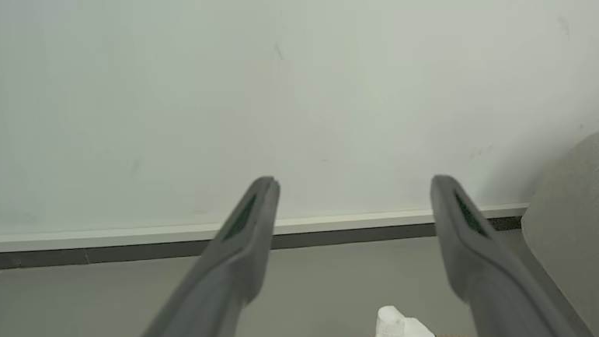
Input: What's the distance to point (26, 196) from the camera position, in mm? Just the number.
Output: 605
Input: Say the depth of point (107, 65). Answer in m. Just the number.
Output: 0.500
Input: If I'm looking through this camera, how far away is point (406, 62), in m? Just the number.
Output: 0.540
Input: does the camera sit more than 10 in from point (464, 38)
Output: Yes.
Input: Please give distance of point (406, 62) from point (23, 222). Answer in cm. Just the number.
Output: 64.1
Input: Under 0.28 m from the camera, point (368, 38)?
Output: No.
